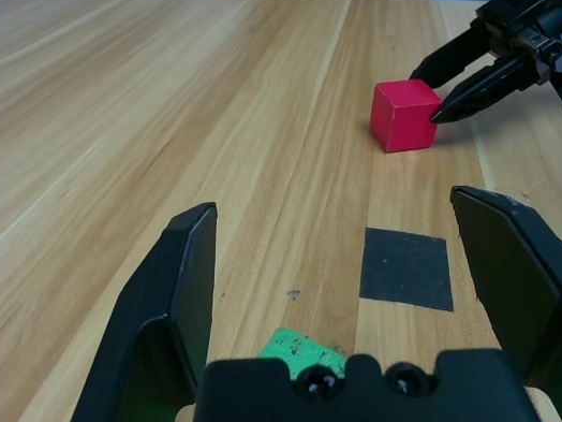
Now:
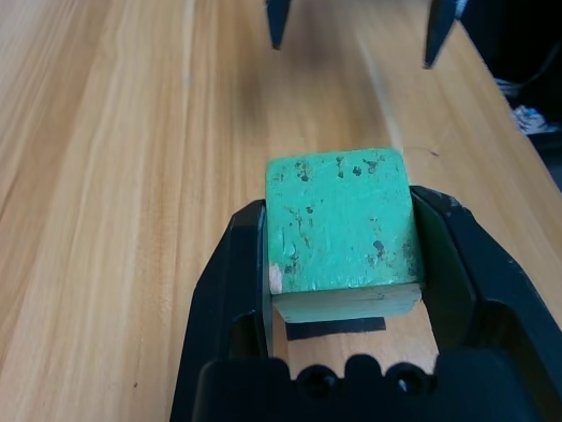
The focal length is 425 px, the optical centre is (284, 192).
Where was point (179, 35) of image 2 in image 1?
[313, 80]
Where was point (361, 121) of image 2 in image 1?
[458, 161]
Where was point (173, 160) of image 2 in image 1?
[290, 156]
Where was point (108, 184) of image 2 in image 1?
[235, 161]
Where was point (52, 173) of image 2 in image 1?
[194, 146]
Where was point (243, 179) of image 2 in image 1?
[346, 179]
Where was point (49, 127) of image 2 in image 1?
[200, 118]
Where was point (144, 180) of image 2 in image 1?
[263, 164]
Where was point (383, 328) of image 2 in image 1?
[451, 309]
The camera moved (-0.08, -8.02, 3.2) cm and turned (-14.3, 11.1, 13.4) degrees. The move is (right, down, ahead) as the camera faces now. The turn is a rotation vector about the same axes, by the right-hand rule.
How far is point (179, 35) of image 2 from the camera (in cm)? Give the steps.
Match in image 1: (313, 80)
Lens distortion: small
Corrected for the turn = (313, 80) rotated by (14.3, -11.1, -13.4) degrees = (186, -40)
Disparity in y = -40 − 35 = -75 px
Pixels from centre = -40 − 192 = -232 px
Depth = (focal length × move down − pixels from centre × move ahead) / disparity = (425 × (-8.02) − (-232) × 3.2) / (-75) = (-3408.5 − (-742.4)) / (-75) = -2666.1 / (-75) = 35.5 cm
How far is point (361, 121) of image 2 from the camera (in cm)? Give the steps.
Match in image 1: (458, 161)
Lens distortion: small
Corrected for the turn = (458, 161) rotated by (14.3, -11.1, -13.4) degrees = (351, 25)
Disparity in y = 25 − 121 = -96 px
Pixels from centre = 25 − 192 = -167 px
Depth = (focal length × move down − pixels from centre × move ahead) / disparity = (425 × (-8.02) − (-167) × 3.2) / (-96) = (-3408.5 − (-534.4)) / (-96) = -2874.1 / (-96) = 29.9 cm
